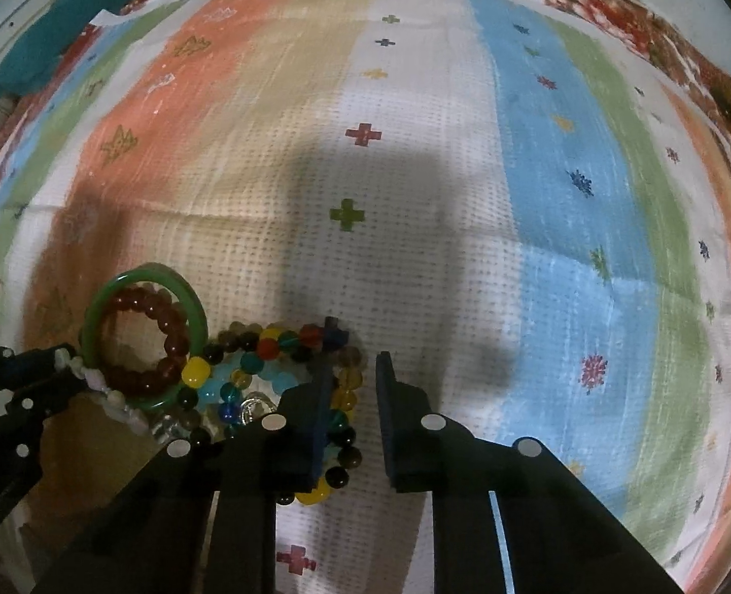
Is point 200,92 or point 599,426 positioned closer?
point 599,426

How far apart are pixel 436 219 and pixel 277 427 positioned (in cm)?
11.4

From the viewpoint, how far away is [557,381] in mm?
125

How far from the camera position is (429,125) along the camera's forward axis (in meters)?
0.161

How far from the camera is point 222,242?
142 mm

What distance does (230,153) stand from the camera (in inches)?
6.17

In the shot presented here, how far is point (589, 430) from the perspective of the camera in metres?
0.120

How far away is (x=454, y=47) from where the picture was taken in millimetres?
187

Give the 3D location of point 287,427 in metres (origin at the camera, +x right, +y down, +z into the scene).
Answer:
(-0.021, 0.036, 0.078)

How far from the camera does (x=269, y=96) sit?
6.63 inches

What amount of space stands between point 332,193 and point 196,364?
103 millimetres

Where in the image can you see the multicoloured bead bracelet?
[269,358]

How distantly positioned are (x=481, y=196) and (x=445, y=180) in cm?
2.0

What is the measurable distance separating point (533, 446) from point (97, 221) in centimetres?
25.0

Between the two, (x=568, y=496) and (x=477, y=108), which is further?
(x=477, y=108)

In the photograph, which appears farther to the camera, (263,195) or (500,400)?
(263,195)

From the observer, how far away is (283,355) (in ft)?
0.421

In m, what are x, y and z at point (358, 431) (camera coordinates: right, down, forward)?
(-0.003, 0.056, 0.122)
